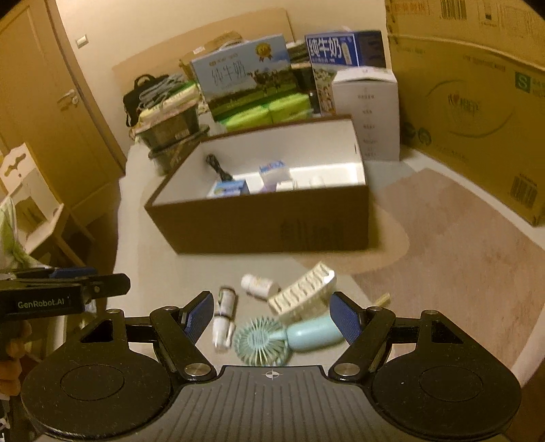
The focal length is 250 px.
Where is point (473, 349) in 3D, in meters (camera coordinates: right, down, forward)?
(0.062, 0.035, 0.053)

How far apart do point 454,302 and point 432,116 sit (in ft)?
1.249

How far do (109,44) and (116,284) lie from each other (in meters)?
1.883

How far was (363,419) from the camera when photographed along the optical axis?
0.040 m

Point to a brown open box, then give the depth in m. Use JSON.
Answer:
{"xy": [259, 224], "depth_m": 0.360}

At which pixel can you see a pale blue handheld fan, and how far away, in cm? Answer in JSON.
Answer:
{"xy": [283, 338], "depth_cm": 27.1}

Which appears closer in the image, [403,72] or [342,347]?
[342,347]

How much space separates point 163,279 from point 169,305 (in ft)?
0.197

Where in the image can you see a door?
(41, 112)

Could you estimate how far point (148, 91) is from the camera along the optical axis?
41.59 inches

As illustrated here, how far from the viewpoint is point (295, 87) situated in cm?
68.7

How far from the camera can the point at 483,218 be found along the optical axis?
0.330 meters

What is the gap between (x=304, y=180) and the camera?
0.525 meters

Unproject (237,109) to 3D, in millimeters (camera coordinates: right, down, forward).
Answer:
(-99, -366, 676)

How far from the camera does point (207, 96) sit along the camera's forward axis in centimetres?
62.1

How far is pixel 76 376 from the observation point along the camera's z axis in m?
0.043

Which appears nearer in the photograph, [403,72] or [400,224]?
[400,224]

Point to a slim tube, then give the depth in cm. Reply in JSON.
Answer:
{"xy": [225, 320], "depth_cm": 32.4}

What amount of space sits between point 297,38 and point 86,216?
7.297 ft

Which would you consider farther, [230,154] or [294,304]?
[230,154]

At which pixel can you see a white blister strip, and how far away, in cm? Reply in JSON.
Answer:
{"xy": [301, 298], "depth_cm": 29.0}

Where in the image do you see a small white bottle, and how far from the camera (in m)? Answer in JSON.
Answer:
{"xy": [259, 285], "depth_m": 0.336}

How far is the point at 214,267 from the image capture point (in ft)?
1.372
